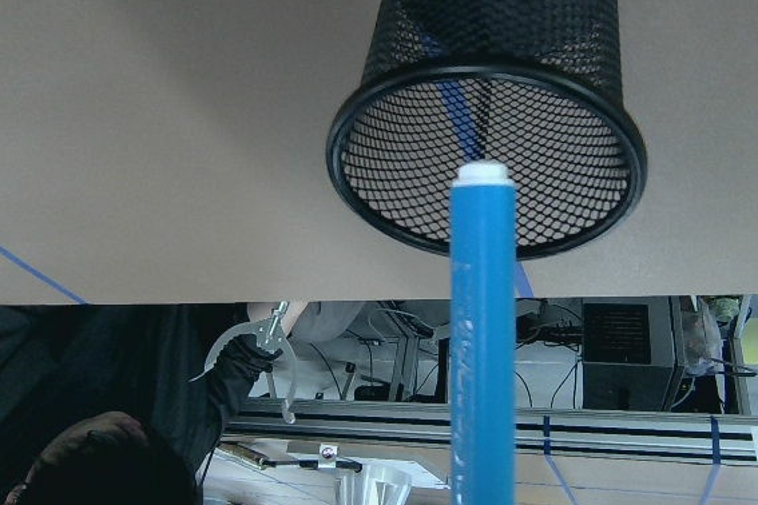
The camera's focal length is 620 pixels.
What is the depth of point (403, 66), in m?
0.15
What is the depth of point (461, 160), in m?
0.23
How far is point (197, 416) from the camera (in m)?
1.01
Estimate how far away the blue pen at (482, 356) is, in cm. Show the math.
True span ≈ 1.3 cm
Edge pixels: (451, 356), (514, 356)
Span in the image = 514 - 451 = 63 px
Depth = focal length × true span / span in the image = 620 × 1.3 / 63 = 12.8 cm
